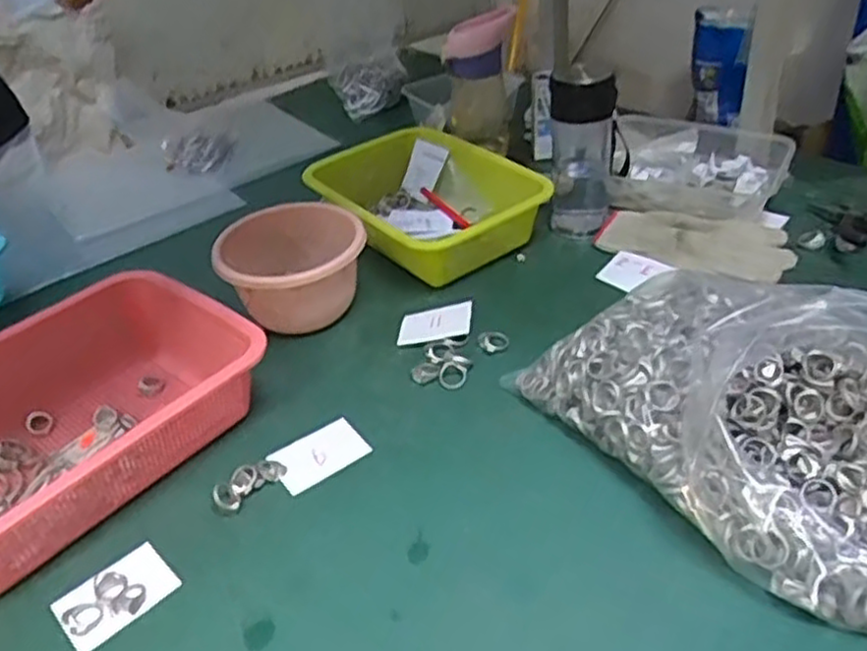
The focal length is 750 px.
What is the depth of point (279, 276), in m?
0.73
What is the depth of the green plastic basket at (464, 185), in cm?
89.3
